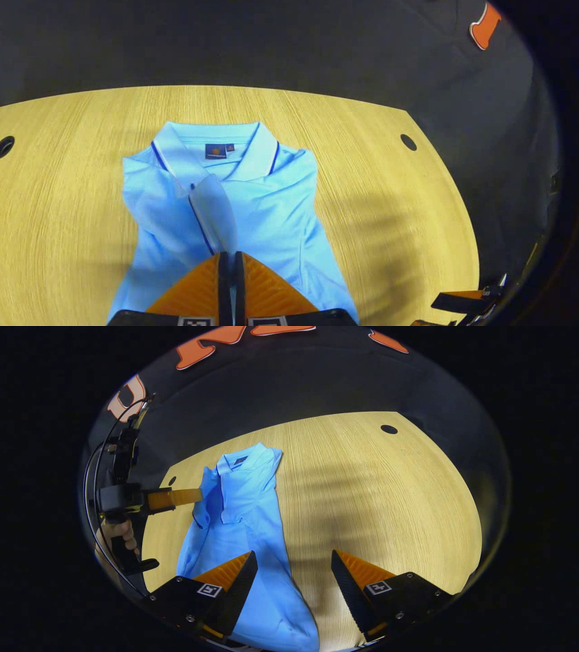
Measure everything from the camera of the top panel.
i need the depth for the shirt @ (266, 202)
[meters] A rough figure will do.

around 0.25 meters

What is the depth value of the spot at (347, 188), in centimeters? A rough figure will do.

around 32 centimeters

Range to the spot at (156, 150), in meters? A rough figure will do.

around 0.24 meters

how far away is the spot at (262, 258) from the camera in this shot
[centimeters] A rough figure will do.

around 20 centimeters

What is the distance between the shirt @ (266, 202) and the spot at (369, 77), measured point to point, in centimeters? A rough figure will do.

around 39 centimeters

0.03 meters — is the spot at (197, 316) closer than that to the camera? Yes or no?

no

